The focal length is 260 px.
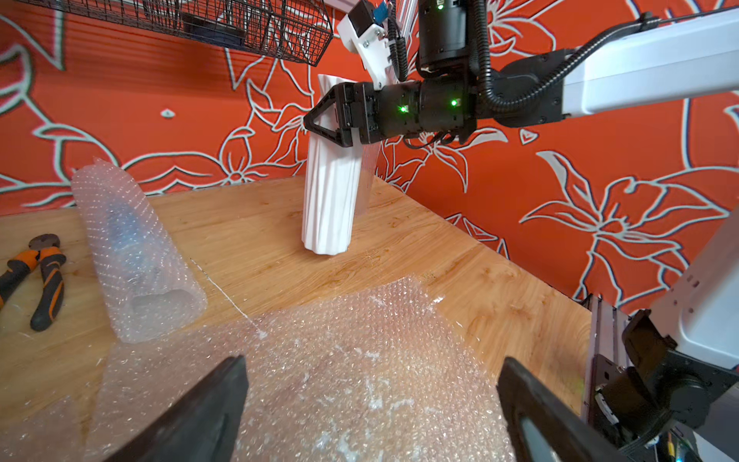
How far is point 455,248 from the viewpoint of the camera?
24.21 inches

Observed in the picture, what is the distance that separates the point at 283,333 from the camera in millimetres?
331

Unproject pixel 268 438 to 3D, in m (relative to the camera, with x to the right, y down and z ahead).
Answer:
(-0.099, 0.190, 0.243)

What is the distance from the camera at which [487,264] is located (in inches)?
23.30

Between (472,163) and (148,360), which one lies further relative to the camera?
(472,163)

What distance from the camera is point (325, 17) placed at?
1.788 ft

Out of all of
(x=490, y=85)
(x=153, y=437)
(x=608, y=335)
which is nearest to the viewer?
(x=153, y=437)

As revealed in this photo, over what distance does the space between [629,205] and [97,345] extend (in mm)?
867

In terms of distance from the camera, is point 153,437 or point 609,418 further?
point 609,418

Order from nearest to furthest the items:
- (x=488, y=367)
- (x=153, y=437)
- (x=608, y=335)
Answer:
(x=153, y=437)
(x=488, y=367)
(x=608, y=335)

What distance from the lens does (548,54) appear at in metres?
0.238

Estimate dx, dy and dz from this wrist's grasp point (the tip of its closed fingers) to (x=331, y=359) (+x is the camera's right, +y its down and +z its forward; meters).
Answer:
(-0.052, 0.108, 0.225)

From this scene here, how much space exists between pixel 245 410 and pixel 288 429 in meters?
0.046

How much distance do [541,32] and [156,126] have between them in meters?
0.781

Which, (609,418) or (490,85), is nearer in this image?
(490,85)

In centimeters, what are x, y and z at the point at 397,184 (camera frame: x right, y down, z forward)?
(8.5, -13.1, 91.6)

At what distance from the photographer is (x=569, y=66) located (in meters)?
0.227

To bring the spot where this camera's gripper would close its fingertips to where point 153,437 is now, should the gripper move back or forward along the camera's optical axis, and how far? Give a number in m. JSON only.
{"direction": "back", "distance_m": 0.034}

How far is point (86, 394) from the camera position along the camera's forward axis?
236 mm

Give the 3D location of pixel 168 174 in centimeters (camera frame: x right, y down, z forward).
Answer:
(-39.5, -8.8, 49.6)

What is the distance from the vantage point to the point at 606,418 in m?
0.341

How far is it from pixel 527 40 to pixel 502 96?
0.469m

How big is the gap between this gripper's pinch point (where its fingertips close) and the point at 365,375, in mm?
252

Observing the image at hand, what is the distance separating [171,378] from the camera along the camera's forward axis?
262 millimetres

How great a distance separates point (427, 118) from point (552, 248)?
0.546 meters

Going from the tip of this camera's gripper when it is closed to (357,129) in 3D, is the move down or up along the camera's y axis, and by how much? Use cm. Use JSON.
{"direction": "up", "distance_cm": 16.6}

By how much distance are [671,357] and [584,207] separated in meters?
0.368
